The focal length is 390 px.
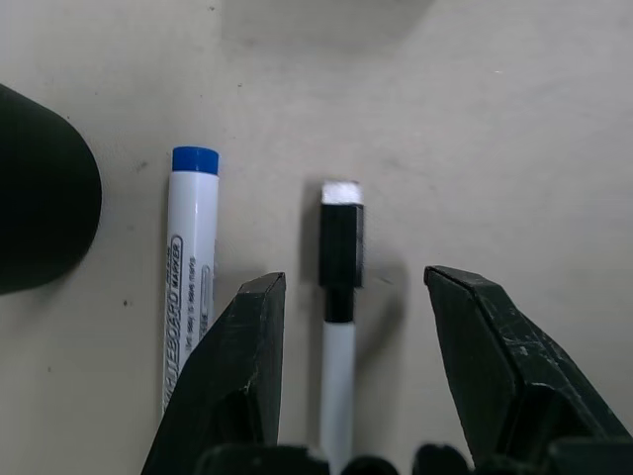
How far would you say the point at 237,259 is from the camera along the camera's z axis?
0.121 metres

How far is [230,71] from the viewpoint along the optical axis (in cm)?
11.7

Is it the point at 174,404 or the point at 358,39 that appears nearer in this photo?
the point at 174,404

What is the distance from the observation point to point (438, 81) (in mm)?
114

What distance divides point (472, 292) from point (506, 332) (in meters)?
0.013

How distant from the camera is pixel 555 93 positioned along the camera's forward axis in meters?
0.114

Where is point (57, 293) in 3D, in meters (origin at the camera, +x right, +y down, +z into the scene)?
(-0.083, 0.017, 0.123)

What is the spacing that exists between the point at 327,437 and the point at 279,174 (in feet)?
0.260

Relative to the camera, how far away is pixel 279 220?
0.119 meters

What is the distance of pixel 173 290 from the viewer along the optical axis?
11.0 cm

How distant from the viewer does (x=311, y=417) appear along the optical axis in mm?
121

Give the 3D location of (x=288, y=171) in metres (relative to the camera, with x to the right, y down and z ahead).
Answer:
(-0.009, -0.020, 0.118)

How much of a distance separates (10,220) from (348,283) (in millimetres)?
84

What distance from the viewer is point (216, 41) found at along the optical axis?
0.117 metres

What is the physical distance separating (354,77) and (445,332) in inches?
3.02

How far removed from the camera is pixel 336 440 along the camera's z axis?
11.4 cm

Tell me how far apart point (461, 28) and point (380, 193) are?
0.054 m

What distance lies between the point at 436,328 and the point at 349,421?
0.038 m

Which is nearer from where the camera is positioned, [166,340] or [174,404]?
[174,404]

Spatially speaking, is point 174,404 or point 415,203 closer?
point 174,404

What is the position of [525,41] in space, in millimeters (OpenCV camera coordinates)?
(61, -58, 113)
